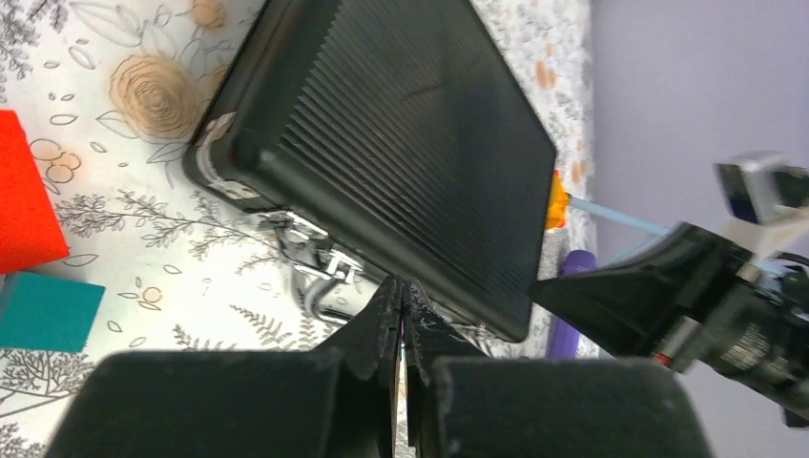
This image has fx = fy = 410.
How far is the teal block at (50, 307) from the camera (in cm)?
14.4
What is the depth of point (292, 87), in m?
0.174
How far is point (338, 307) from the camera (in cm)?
27.6
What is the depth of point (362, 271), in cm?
25.0
